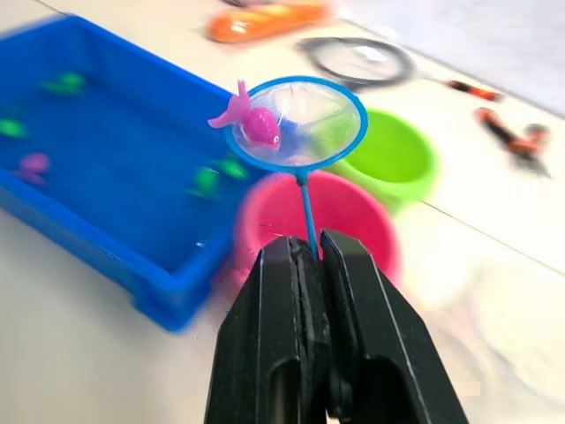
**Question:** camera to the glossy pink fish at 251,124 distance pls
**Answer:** 184 millimetres

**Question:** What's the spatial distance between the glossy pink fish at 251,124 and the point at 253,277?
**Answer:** 129 millimetres

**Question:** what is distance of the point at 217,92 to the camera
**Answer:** 337 millimetres

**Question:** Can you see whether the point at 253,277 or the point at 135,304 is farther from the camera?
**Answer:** the point at 135,304

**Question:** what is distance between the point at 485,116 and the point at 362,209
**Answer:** 429 millimetres

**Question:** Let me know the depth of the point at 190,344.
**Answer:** 259 millimetres

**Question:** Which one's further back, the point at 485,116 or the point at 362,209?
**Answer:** the point at 485,116

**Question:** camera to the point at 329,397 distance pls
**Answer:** 60 millimetres

